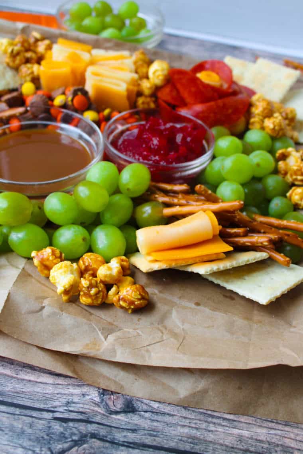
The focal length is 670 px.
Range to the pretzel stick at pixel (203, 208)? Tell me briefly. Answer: Maybe 14.7 inches.
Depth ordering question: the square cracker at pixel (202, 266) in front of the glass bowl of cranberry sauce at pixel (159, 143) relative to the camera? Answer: Yes
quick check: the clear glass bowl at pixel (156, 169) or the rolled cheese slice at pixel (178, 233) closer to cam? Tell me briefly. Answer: Should be the rolled cheese slice.
